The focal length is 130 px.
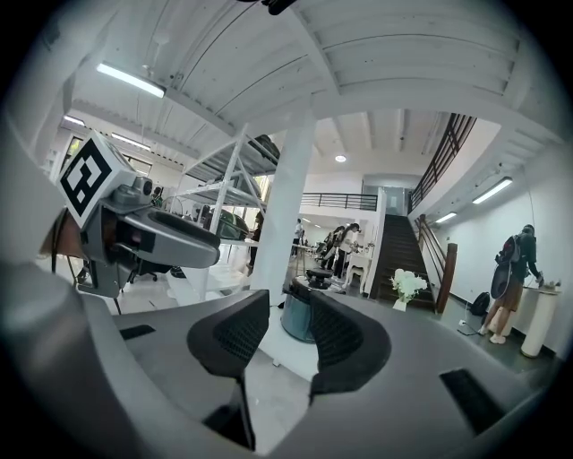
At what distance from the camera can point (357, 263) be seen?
269.0 centimetres

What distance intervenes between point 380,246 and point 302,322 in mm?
2527

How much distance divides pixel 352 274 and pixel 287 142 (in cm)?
304.9

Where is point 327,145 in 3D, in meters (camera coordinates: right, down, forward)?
(2.101, -4.272, 6.613)

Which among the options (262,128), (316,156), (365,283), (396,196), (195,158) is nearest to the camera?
(262,128)

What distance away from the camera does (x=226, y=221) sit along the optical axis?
106.6cm

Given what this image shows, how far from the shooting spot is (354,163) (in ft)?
22.034

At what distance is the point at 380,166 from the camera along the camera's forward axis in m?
5.915

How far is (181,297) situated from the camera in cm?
129.0

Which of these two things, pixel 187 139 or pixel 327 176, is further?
pixel 327 176

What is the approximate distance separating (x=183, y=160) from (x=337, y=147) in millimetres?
7216

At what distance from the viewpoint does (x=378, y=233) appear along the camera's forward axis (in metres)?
2.355

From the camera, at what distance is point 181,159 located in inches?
152.20

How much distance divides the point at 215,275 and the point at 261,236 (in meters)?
0.656

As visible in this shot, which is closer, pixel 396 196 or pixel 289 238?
pixel 289 238

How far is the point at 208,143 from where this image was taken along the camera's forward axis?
272.9cm

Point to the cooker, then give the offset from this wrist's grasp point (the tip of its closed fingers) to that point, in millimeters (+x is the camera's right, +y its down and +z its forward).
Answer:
(300, 316), offset (52, 295, 345)

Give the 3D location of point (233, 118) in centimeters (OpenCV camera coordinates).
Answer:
(-96.0, -183.6, 191.0)
